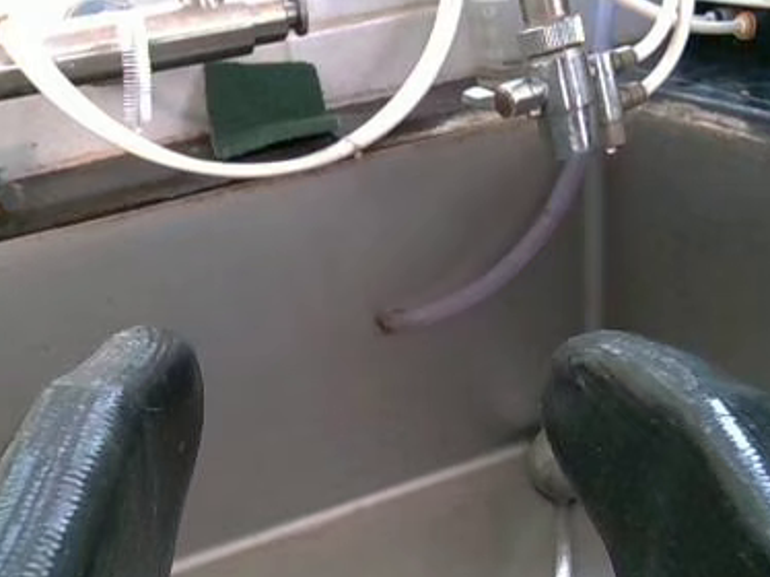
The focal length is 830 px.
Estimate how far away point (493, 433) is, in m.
0.505
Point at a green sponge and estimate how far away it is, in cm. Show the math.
Location: (268, 104)
Edges: (208, 114), (320, 87)
Span in the image = √((320 - 208)² + (114 - 87)²) = 115 px
Physical span ≈ 6.2 cm
Distance = focal length · physical span / span in the image = 830 · 6.2 / 115 = 44.7 cm
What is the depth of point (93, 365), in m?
0.084
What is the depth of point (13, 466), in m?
0.065
